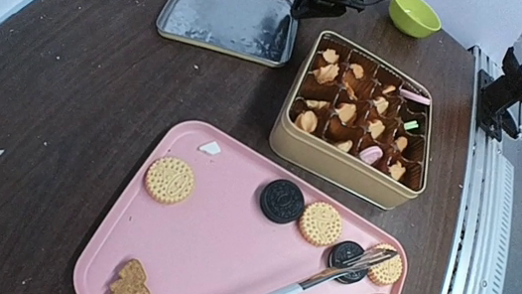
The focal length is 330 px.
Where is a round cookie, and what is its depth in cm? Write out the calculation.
Location: (170, 178)
Endpoints: (145, 180), (194, 180)
Apparent span = 194 − 145 = 49 px
Physical span ≈ 4.8 cm
Distance from the camera = focal length × physical span / apparent span = 330 × 4.8 / 49 = 32.3 cm
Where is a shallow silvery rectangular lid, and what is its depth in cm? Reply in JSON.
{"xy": [222, 11], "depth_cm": 42.9}
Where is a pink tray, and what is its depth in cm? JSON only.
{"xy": [211, 252], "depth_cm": 31.1}
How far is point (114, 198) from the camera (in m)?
0.301
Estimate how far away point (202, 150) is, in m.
0.341
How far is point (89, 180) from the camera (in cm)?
29.7
